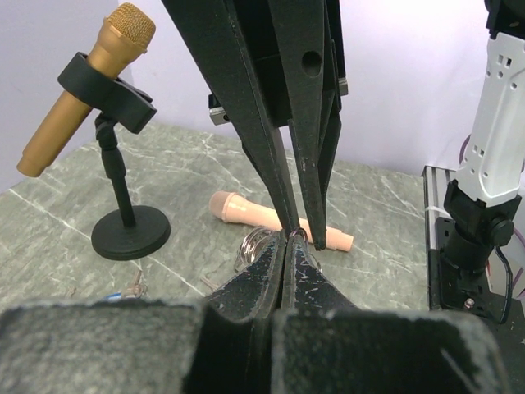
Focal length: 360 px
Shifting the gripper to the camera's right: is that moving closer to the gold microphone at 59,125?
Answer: no
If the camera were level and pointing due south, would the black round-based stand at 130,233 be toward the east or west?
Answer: east
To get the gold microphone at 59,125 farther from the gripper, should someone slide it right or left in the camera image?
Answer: left
